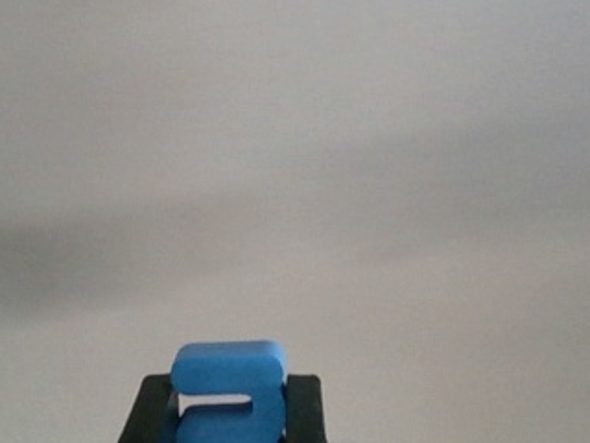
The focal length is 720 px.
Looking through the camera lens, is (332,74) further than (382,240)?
No

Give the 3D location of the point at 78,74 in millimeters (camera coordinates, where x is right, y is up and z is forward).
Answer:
(-71, 48, 228)

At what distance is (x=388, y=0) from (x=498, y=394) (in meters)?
0.180

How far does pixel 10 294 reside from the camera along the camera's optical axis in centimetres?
25.7

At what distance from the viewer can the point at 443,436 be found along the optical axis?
32.4 centimetres

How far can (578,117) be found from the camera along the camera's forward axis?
26.8cm

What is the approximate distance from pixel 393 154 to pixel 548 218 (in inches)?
2.86

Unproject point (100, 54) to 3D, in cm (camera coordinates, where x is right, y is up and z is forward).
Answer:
(-6.3, 5.4, 22.6)

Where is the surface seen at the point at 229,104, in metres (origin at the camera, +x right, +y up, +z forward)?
(-0.022, 0.040, 0.241)

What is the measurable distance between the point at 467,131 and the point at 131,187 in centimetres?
12.3

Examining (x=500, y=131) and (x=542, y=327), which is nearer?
(x=500, y=131)

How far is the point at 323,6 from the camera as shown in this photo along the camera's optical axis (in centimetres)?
23.2

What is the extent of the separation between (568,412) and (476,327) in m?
0.071

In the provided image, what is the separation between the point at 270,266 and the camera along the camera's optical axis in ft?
0.891

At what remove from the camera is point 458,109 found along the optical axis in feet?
0.845

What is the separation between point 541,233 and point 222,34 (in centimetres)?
15.0

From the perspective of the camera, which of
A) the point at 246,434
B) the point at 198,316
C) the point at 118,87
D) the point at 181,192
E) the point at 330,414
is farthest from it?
the point at 330,414

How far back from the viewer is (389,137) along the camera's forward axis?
0.845 feet

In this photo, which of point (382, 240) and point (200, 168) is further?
point (382, 240)

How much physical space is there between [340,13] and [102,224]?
0.362 feet

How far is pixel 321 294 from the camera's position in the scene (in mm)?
281

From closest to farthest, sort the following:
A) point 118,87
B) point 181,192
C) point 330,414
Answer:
point 118,87, point 181,192, point 330,414

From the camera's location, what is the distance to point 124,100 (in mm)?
234
